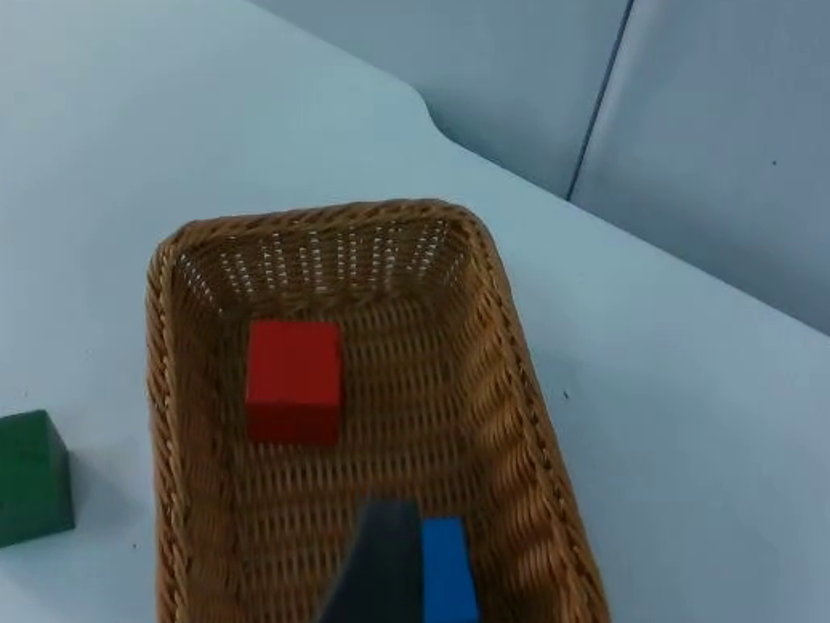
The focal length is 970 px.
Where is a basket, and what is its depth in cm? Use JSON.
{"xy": [164, 369], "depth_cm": 50.1}
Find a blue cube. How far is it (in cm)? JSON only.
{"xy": [443, 601], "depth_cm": 43.8}
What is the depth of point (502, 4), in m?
0.611
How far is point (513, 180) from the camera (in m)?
0.663
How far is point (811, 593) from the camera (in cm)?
50.7
